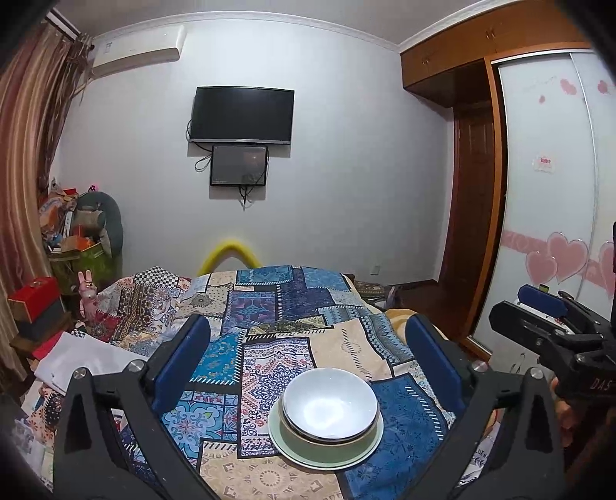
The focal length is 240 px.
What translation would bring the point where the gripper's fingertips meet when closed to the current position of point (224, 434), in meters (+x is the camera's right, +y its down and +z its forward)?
(-0.143, 0.280, 0.160)

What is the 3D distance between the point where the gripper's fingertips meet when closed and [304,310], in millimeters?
703

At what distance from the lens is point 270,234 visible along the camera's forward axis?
1.738 m

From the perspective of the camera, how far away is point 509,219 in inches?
39.60

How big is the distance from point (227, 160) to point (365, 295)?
4.511ft

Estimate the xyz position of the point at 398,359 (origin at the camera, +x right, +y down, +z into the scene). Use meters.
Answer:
(0.210, 0.258, 0.481)

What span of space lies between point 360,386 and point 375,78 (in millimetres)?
2220

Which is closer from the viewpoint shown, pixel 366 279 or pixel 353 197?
pixel 353 197

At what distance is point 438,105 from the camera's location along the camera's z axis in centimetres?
188.0

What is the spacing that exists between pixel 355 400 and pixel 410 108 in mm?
2330

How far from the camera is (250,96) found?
1368 mm

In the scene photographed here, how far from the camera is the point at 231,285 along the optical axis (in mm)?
955

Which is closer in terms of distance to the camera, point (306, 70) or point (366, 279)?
point (306, 70)

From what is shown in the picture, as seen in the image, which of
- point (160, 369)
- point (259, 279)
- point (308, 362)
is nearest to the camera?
point (160, 369)

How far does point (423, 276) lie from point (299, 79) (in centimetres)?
224.3

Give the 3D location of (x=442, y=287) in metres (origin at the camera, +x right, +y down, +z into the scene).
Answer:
(1.436, 0.413, 2.217)

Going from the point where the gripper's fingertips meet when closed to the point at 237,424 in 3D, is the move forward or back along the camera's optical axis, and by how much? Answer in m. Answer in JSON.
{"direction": "forward", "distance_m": 0.184}

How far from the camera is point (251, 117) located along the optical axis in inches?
55.72

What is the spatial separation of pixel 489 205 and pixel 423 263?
0.940 metres

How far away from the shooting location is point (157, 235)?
4.855 ft

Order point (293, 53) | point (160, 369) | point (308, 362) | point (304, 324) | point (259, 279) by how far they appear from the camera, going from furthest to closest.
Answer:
point (293, 53)
point (259, 279)
point (304, 324)
point (308, 362)
point (160, 369)

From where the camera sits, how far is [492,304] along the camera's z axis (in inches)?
43.81

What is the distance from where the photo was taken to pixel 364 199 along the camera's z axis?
188.8 centimetres

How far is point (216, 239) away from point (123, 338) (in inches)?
41.84

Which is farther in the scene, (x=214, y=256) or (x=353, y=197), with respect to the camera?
(x=353, y=197)

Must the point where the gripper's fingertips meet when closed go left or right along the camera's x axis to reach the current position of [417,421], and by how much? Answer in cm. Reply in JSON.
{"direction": "right", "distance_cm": 19.7}

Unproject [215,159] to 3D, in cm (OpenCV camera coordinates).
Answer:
(-62.5, -59.6, 141.7)
